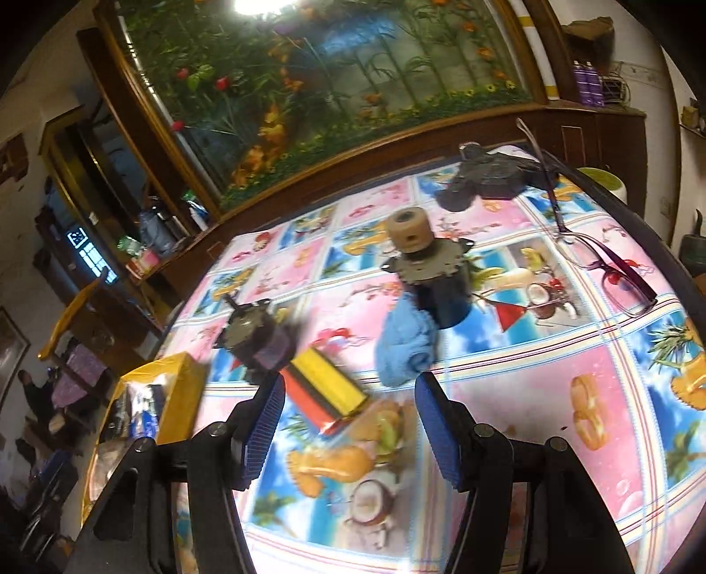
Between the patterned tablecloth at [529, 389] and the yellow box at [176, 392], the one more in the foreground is the patterned tablecloth.
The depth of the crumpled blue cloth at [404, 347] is 7.0 inches.
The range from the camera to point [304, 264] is 16.4 inches.
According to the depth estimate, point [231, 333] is 10.0 inches from the camera.
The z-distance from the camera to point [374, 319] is 10.4 inches.
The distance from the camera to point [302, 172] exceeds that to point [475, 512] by 44.8 inches.
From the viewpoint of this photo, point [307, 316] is 12.4 inches away.
